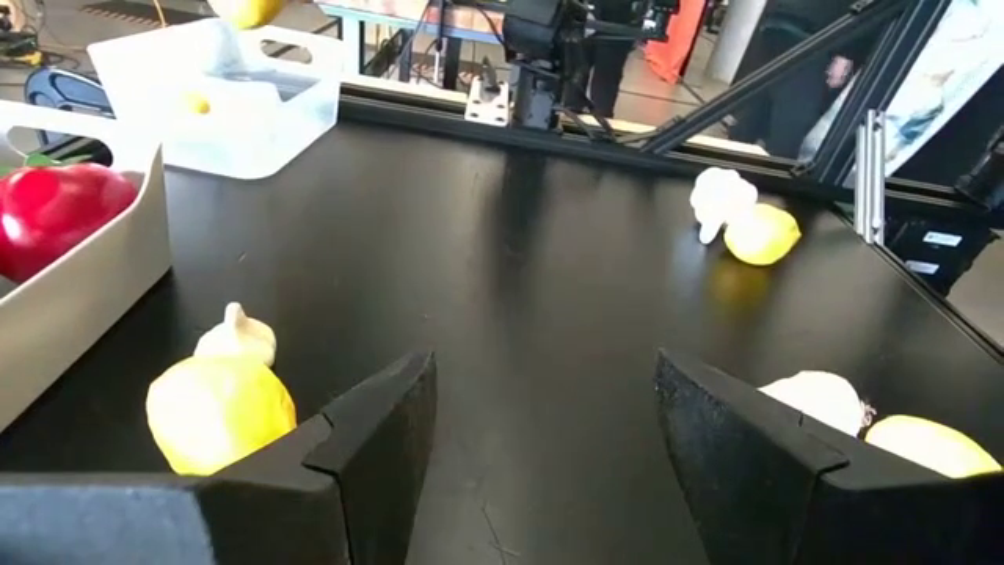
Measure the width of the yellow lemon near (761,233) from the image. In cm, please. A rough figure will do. 6 centimeters wide.
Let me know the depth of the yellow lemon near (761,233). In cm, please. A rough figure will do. 42 centimeters.
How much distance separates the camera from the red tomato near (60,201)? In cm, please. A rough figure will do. 25 centimeters from the camera.
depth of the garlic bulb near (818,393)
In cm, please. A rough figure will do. I'd estimate 27 centimeters.
